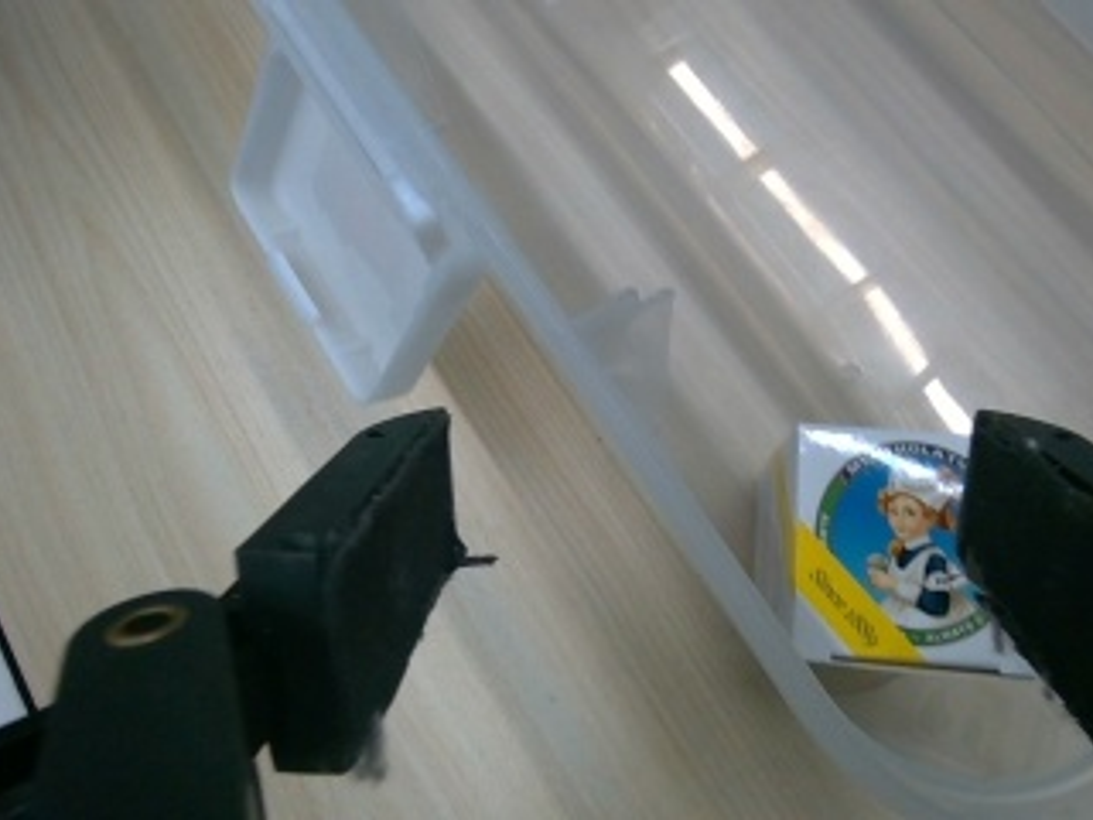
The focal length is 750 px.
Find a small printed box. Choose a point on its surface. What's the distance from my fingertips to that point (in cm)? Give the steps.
Where the fingertips would meet: pixel (703, 452), depth ≈ 11.2 cm
Small printed box: pixel (872, 596), depth ≈ 13.6 cm
Ahead = object depth - fingertip depth = 13.6 - 11.2 = 2.4 cm
Right of the fingertips ≈ 3.3 cm
Down from the fingertips ≈ 2.8 cm
Total distance = √(ahead² + right² + down²) = √(2.4² + 3.3² + 2.8²) = 4.9 cm
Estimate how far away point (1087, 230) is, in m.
0.228
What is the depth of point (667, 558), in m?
0.204
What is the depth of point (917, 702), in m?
0.194
